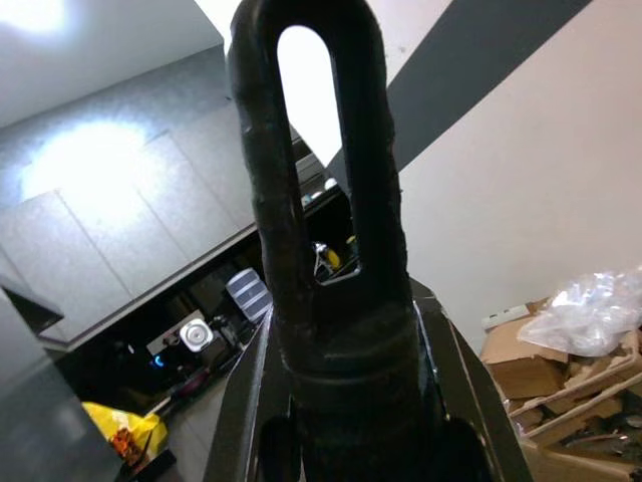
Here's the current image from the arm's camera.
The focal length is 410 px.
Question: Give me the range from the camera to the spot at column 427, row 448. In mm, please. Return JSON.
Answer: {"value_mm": 66}

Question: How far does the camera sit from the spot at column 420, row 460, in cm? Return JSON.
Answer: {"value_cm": 6.6}

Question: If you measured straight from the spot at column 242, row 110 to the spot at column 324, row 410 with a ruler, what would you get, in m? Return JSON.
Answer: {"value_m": 0.049}

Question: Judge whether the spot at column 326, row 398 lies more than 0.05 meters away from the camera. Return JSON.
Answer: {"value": true}

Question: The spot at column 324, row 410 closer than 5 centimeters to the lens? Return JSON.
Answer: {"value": false}

